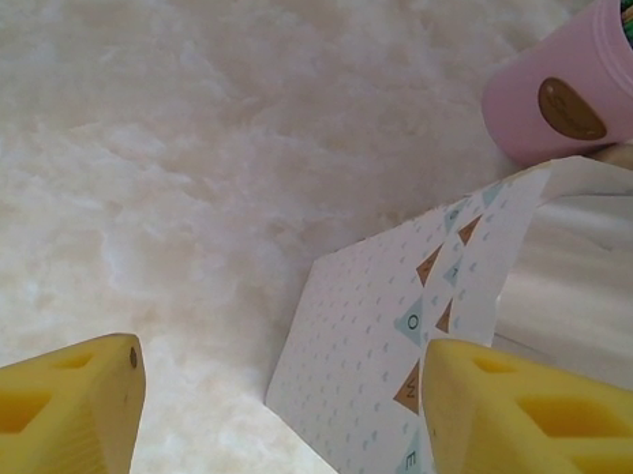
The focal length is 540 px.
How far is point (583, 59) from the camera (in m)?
0.365
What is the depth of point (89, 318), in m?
0.365
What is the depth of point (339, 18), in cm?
47.9
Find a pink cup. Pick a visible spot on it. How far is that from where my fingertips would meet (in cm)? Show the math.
Where the fingertips would meet: pixel (284, 362), depth ≈ 9.4 cm
Pink cup: pixel (579, 94), depth ≈ 37.7 cm
Forward = object depth - fingertip depth = 37.7 - 9.4 = 28.3 cm
Right of the fingertips ≈ 21.1 cm
Down from the fingertips ≈ -8.5 cm
Straight-line distance = √(forward² + right² + down²) = √(28.3² + 21.1² + (-8.5)²) = 36.3 cm
